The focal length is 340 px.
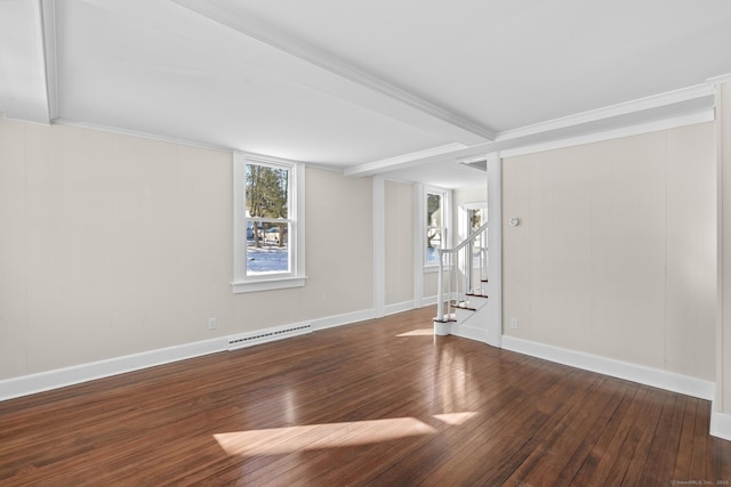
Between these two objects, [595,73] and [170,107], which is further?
[170,107]

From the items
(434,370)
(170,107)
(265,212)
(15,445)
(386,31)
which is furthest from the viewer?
(265,212)

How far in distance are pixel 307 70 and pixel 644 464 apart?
10.5 ft

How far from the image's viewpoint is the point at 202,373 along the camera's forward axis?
3.53 m

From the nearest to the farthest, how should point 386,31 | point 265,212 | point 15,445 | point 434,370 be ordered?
1. point 386,31
2. point 15,445
3. point 434,370
4. point 265,212

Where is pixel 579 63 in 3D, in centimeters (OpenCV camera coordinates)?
(142, -120, 227)

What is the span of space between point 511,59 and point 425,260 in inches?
199

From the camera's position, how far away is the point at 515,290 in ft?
13.7

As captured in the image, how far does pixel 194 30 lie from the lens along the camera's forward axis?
176 cm

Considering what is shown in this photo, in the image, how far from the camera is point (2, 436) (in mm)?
2404

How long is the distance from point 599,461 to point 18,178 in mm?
4990

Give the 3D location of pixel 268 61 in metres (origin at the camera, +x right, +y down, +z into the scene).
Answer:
(-0.58, -1.10, 2.06)

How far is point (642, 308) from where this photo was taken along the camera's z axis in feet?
10.7

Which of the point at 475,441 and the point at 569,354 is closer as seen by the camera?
the point at 475,441

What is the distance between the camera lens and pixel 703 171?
2951 millimetres

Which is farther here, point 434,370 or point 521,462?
point 434,370

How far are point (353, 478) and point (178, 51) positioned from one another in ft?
8.93

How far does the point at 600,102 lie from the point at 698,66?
651 millimetres

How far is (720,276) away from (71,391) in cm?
530

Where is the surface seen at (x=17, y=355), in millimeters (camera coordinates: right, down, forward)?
(-3088, 994, 3045)

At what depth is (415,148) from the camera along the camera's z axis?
440cm

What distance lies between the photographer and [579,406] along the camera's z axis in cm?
280

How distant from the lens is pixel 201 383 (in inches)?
129
